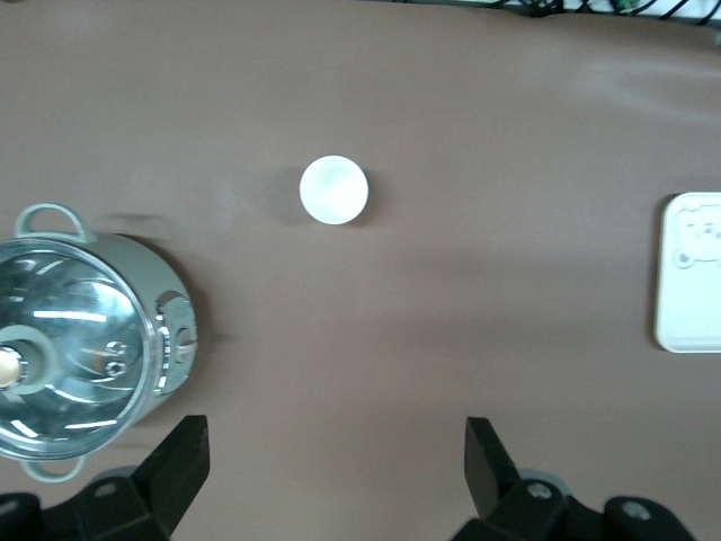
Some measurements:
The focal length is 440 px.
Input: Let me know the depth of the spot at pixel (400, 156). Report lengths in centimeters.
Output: approx. 58.0 cm
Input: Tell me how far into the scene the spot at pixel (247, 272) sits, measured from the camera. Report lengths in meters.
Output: approx. 0.590 m
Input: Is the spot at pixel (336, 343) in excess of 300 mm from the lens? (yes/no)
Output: yes
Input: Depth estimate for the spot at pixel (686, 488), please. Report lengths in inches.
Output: approx. 24.9 in
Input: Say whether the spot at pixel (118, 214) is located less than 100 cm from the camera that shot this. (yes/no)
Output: yes
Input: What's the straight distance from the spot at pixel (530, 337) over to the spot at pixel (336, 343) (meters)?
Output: approx. 0.269 m
